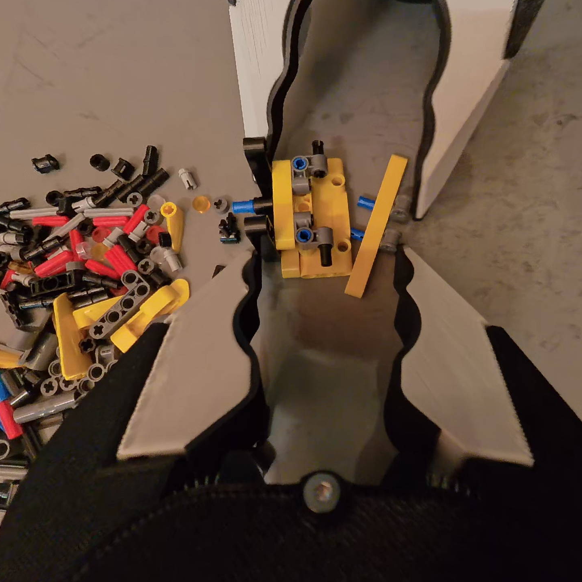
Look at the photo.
* **measured depth of the grey table at (66,24) (centimetres):** 20
* **distance the grey table at (66,24) to the loose yellow beam at (376,225) (centimetres):** 21
* **the loose yellow beam at (376,225) depth estimate (centimetres):** 15
* **the spot at pixel (543,17) distance from lens (centimetres):** 16
* **the yellow brick assembly at (313,225) z distance from camera (centimetres):** 14
